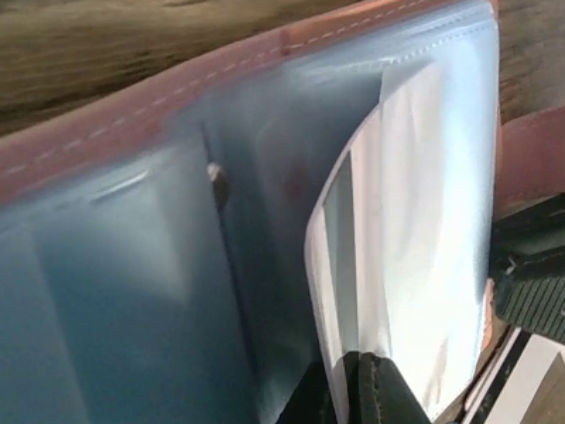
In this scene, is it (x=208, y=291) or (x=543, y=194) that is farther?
(x=543, y=194)

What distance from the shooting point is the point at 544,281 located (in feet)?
0.385

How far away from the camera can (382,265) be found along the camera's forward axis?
98 millimetres

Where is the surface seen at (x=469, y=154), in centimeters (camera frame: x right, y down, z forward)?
(3.9, -1.2, 11.1)

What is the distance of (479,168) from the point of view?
0.379 feet

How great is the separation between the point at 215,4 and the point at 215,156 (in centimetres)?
1.9

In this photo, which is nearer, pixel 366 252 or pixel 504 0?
pixel 366 252

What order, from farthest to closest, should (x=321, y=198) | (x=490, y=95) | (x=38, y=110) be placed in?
(x=490, y=95) → (x=321, y=198) → (x=38, y=110)

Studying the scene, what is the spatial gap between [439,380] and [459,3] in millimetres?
85

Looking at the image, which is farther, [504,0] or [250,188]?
[504,0]

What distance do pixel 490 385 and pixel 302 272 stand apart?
0.113 m

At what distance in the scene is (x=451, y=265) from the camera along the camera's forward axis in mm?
117

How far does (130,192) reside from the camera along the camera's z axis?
0.220 feet

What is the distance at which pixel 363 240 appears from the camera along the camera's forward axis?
9.2 cm

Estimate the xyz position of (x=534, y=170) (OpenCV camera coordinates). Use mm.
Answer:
(60, -10, 125)

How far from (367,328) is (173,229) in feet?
0.136

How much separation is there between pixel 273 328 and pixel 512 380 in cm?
13.2

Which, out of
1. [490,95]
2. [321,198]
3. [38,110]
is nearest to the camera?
[38,110]

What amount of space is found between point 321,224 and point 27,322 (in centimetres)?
4.1

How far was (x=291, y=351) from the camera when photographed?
9.6cm

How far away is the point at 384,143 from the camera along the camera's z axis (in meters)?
0.091

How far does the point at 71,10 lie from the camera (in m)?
0.061

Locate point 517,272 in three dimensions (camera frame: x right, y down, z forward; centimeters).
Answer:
(5.3, 1.4, 12.0)
